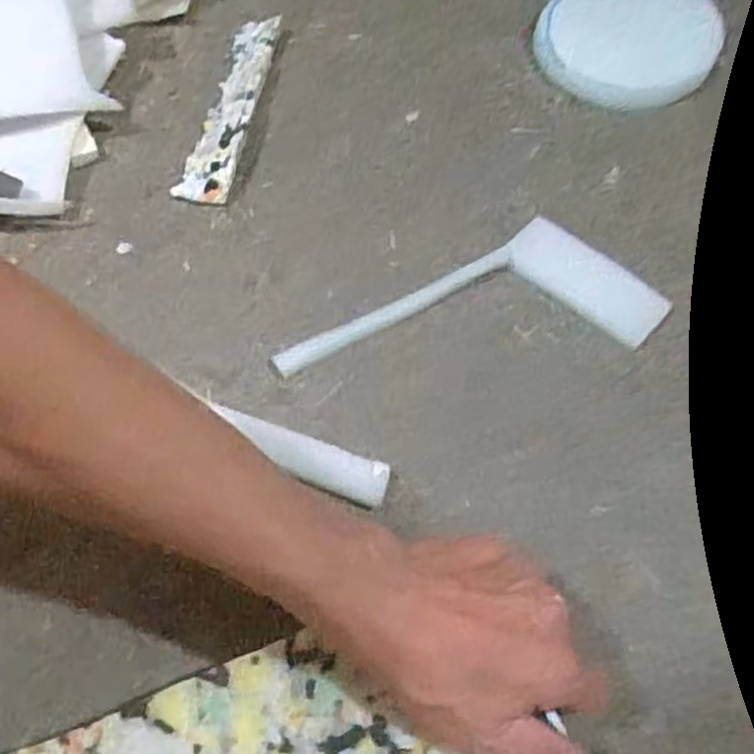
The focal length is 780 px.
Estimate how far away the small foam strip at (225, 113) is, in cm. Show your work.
Edge pixels: (273, 17), (194, 205)
Real span ≈ 15.7 cm
Span in the image = √((273 − 194)² + (205 − 17)²) = 204 px
Depth = focal length × real span / span in the image = 780 × 15.7 / 204 = 60.0 cm
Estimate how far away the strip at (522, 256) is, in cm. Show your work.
Edge pixels: (274, 355), (666, 320)
Real span ≈ 27.0 cm
Span in the image = √((666 − 274)² + (355 − 320)²) = 394 px
Depth = focal length × real span / span in the image = 780 × 27.0 / 394 = 53.5 cm
